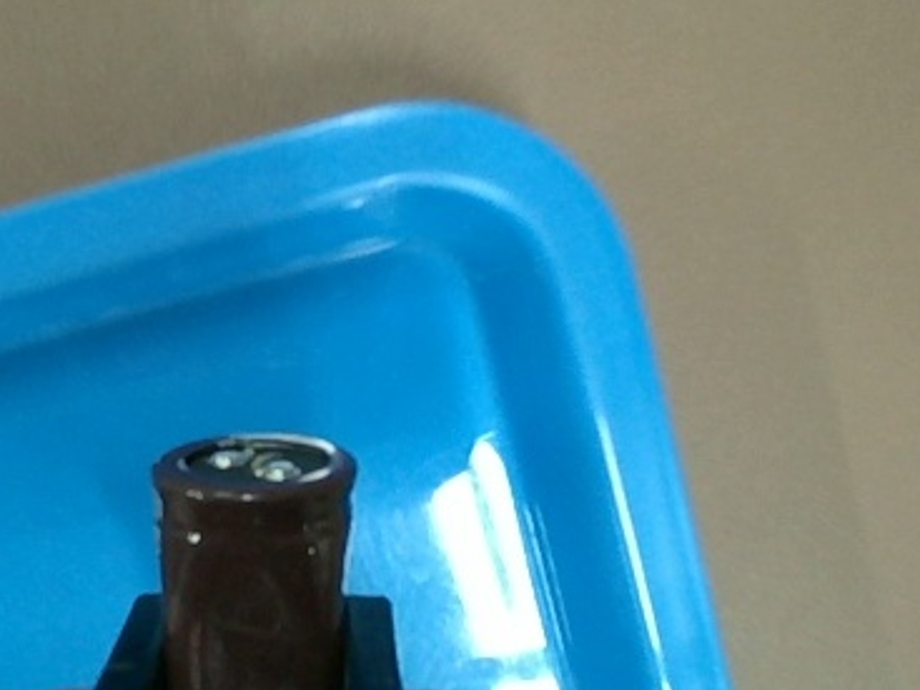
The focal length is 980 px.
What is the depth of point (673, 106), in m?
0.191
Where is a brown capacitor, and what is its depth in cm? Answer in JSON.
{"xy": [254, 503], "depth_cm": 13.5}
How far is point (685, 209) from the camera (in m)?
0.193
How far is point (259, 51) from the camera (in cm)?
18.9
